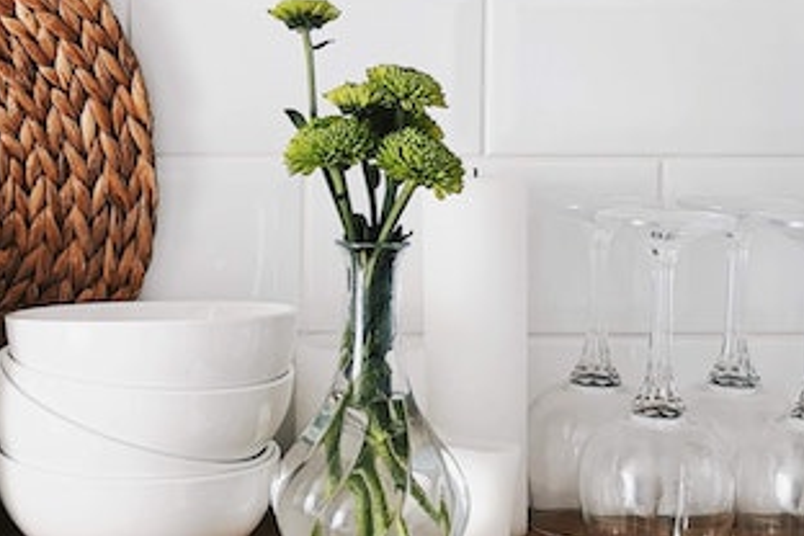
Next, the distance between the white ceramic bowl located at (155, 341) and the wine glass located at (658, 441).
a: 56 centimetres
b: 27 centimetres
b

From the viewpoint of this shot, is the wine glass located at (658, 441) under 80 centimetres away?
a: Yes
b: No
b

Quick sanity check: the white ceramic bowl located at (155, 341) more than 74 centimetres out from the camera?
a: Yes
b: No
a

